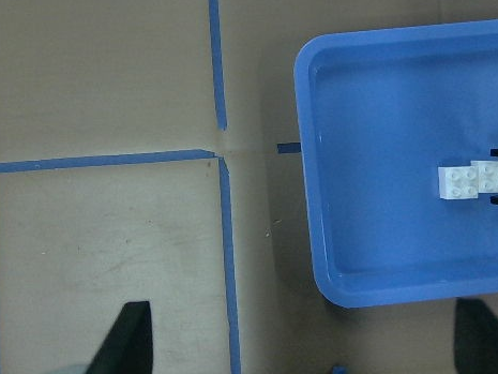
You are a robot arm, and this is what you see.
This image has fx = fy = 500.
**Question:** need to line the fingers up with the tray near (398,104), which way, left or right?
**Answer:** That's right.

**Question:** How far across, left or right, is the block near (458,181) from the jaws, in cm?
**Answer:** That's 17 cm right.

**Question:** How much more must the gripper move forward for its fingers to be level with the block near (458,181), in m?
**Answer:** Approx. 0.33 m.

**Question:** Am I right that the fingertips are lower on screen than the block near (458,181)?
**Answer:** Yes.

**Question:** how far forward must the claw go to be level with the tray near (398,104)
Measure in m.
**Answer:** Looks like 0.36 m.

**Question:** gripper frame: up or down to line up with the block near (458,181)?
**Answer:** It's down.

